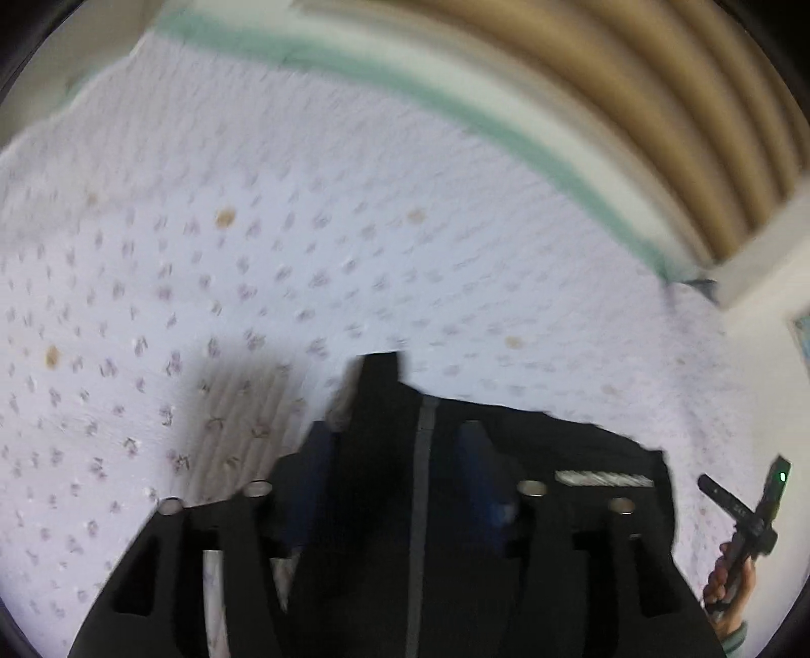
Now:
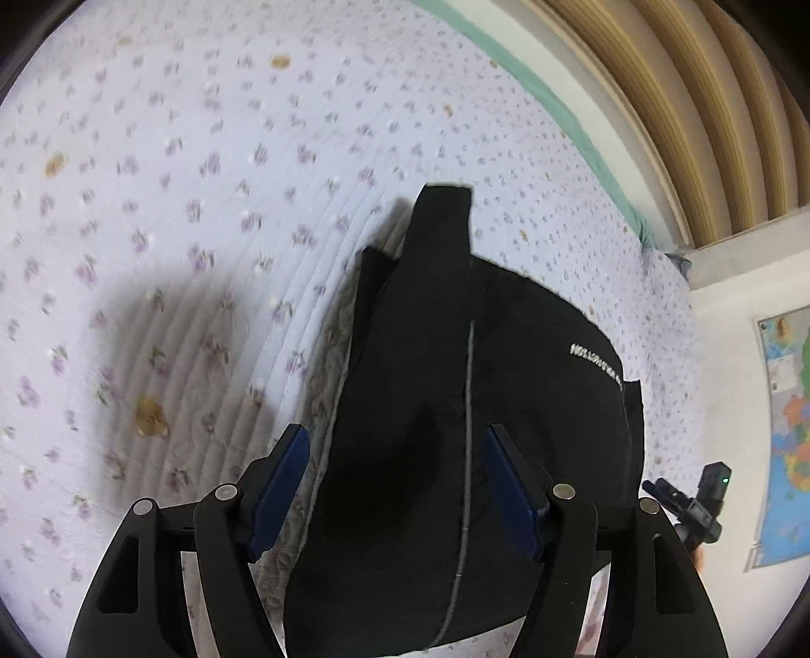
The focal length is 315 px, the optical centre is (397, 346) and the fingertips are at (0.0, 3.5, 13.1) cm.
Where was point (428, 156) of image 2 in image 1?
[395, 286]
